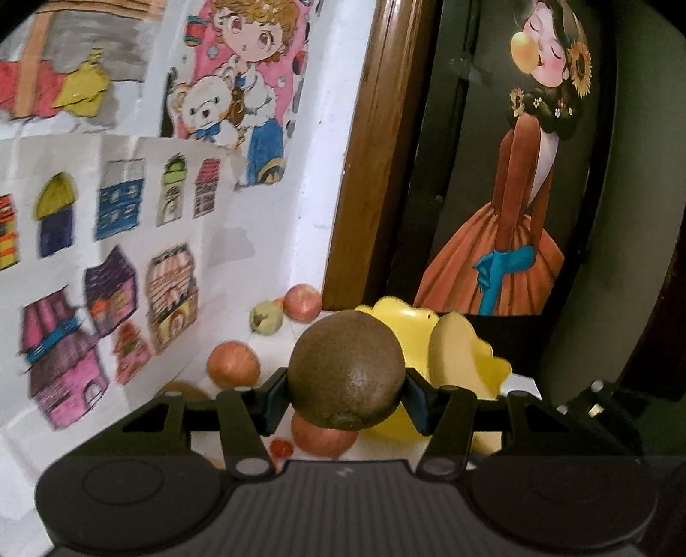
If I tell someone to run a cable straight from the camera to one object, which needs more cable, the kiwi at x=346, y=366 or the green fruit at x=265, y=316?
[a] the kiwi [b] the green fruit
b
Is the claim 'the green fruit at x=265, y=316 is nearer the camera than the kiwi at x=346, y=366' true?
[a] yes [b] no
b
